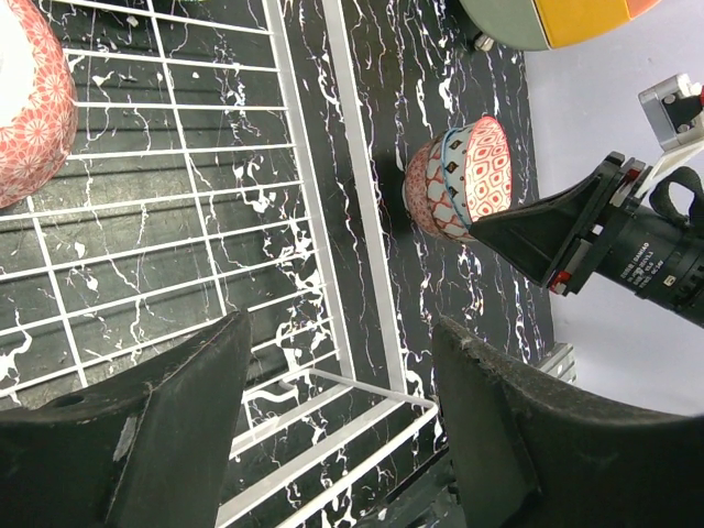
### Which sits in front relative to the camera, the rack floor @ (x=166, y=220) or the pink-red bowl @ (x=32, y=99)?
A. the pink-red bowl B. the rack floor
A

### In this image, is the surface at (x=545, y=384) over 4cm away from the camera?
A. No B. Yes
B

